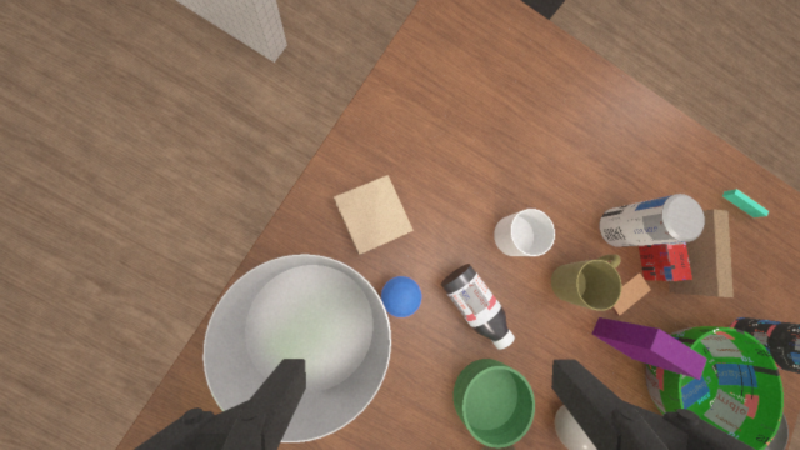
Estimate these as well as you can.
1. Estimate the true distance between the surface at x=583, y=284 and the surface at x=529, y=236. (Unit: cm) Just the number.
11.8
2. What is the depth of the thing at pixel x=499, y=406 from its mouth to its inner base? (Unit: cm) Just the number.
4.0
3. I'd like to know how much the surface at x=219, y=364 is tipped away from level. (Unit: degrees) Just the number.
88
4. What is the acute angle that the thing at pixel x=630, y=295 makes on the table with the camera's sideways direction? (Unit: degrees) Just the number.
33
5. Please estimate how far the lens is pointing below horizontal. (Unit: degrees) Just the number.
78
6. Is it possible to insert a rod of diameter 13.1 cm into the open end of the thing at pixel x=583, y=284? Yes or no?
No
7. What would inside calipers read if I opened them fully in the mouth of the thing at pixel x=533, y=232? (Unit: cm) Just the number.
6.6
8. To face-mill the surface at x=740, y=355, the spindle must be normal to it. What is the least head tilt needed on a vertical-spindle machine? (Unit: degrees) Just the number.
75
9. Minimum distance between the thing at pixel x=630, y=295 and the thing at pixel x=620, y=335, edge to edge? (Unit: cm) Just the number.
1.8
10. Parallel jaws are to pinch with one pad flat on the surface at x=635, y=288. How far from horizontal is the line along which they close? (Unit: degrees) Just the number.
89
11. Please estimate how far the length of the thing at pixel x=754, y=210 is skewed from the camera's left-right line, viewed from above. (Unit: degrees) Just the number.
31
